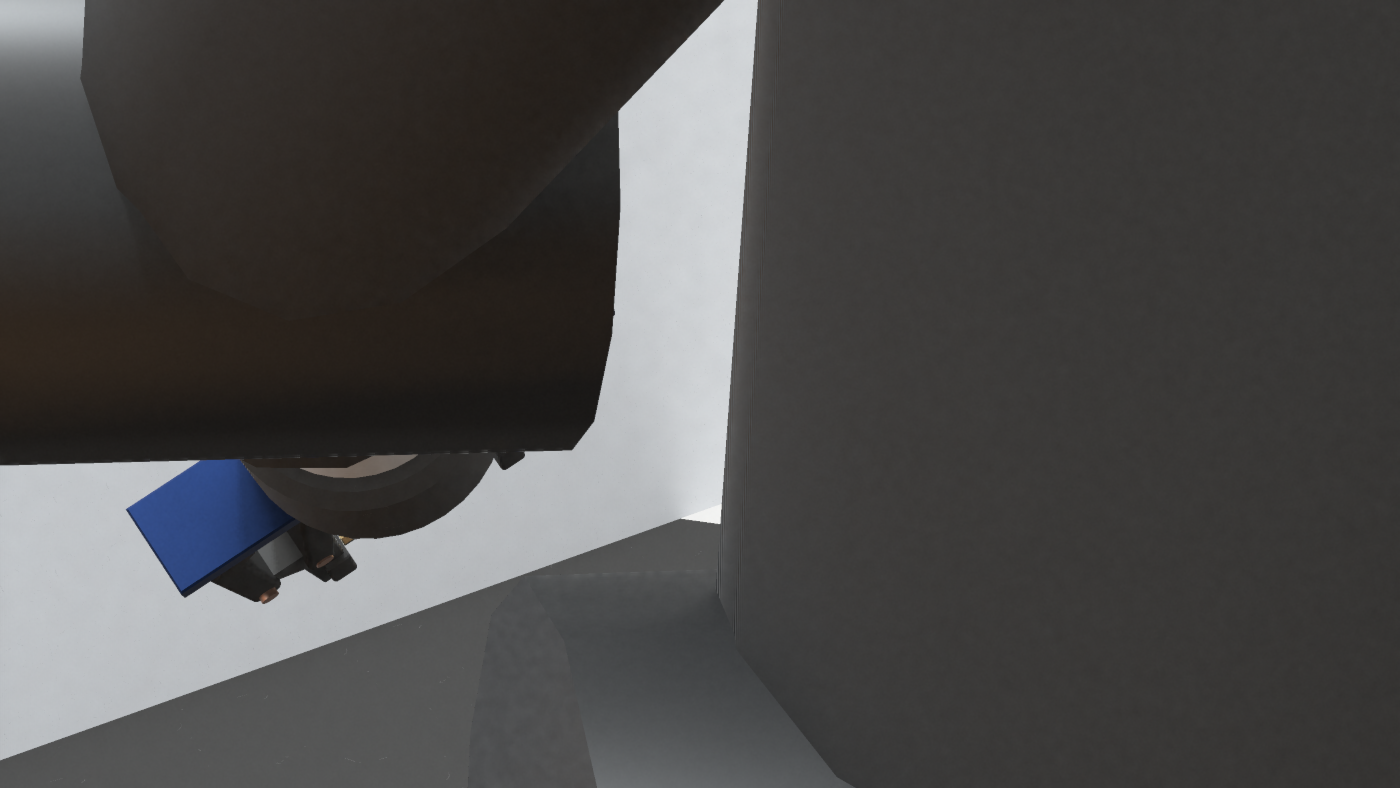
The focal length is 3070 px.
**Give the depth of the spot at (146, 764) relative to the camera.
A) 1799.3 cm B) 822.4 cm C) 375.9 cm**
C) 375.9 cm

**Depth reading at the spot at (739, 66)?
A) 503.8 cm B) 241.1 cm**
A) 503.8 cm

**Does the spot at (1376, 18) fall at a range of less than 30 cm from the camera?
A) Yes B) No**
A) Yes

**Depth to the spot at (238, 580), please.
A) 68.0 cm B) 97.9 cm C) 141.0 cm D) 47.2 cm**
A) 68.0 cm

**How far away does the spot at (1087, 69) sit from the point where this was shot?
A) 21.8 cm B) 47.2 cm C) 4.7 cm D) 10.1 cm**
A) 21.8 cm

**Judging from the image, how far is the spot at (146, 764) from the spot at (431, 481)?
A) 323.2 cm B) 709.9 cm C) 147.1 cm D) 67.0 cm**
A) 323.2 cm

